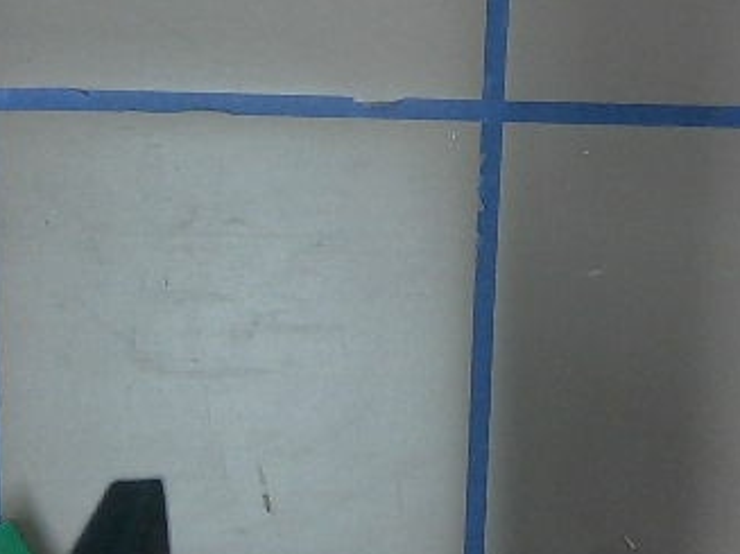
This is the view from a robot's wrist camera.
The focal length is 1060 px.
How far is the spot at pixel 216,421 from the spot at pixel 134,134? Give it in centimeters. -> Approximately 14.2 centimetres
Tell me how far into the scene the spot at pixel 80,313 sits, measured from the camera. Give it in centimeters. -> Approximately 51.1 centimetres
What is the depth value of the spot at pixel 551,3? Give it in centimeters. -> Approximately 46.6 centimetres
Where along the depth axis is the spot at pixel 134,134, counting from the camera? Give it in centimeters. -> Approximately 49.2 centimetres
What is the depth value of the spot at pixel 55,487? Give it in centimeters. -> Approximately 53.0 centimetres
Has the spot at pixel 216,421 got more than 40 centimetres of space between it and the camera? -> Yes
What distance separates the spot at pixel 211,48 from the spot at pixel 80,313? Give it in centimeters. -> Approximately 14.1 centimetres
